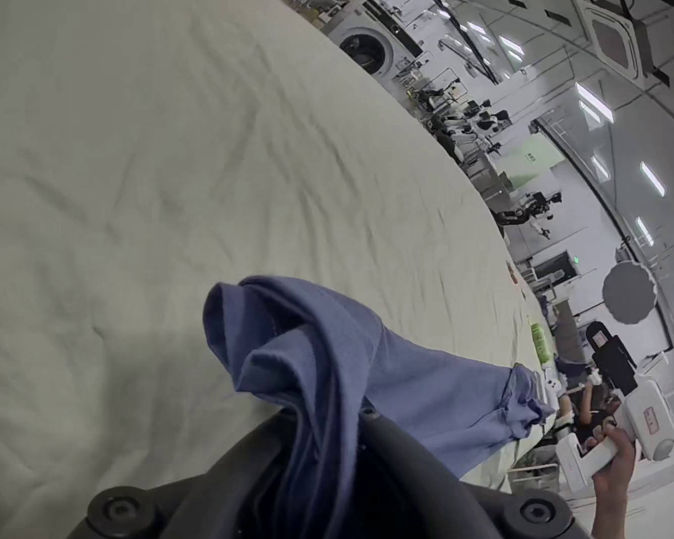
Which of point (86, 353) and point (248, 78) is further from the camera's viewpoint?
point (248, 78)

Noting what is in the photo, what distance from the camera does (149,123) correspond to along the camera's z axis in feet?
0.46

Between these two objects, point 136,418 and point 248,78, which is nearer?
point 136,418

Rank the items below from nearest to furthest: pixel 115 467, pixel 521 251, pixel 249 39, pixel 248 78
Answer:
pixel 115 467 < pixel 248 78 < pixel 249 39 < pixel 521 251

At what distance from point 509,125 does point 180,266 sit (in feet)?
26.89

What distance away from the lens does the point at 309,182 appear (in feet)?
0.80

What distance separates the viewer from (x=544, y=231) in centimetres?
401.3

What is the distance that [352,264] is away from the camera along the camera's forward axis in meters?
0.24

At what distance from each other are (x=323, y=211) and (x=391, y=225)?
12.3 centimetres

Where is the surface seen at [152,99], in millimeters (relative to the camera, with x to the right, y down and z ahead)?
(-126, -117, 146)

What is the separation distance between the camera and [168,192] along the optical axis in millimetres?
136

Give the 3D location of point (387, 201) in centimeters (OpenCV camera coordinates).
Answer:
(6.5, -8.6, 35.6)

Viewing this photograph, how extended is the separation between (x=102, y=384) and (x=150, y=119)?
15.6 centimetres

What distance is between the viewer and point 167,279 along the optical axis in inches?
4.70

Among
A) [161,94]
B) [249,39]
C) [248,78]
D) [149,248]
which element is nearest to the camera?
[149,248]

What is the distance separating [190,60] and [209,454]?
0.974ft

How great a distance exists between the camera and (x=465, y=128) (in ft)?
15.03

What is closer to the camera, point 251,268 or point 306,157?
point 251,268

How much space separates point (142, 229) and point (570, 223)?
229.70 inches

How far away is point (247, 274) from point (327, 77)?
0.45 m

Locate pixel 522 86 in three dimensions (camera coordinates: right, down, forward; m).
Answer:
(4.500, -4.408, 5.021)

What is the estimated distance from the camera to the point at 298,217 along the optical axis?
0.21 m

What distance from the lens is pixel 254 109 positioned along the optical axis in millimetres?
230
